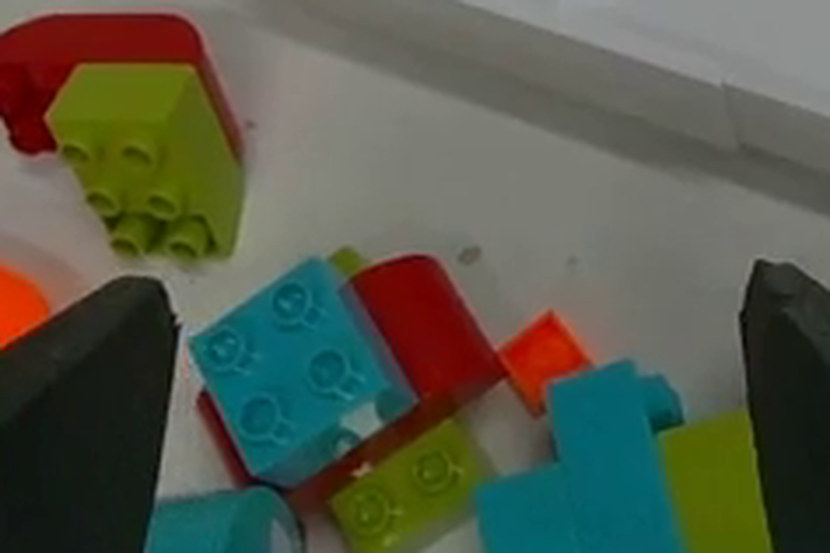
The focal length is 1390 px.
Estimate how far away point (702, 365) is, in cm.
30.2
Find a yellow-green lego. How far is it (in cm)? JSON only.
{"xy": [141, 145], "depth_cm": 31.0}
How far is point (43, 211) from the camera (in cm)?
36.1
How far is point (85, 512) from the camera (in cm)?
12.2
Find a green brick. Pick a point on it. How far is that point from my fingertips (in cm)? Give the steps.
Where the fingertips would meet: at (455, 300), depth ≈ 14.9 cm
Green brick: at (407, 498), depth ≈ 29.1 cm
Ahead = object depth - fingertip depth = 29.1 - 14.9 = 14.2 cm
Right of the fingertips ≈ -1.5 cm
Down from the fingertips ≈ 6.0 cm
Distance = √(ahead² + right² + down²) = √(14.2² + (-1.5)² + 6.0²) = 15.5 cm
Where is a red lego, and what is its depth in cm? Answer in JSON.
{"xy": [26, 61], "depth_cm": 33.4}
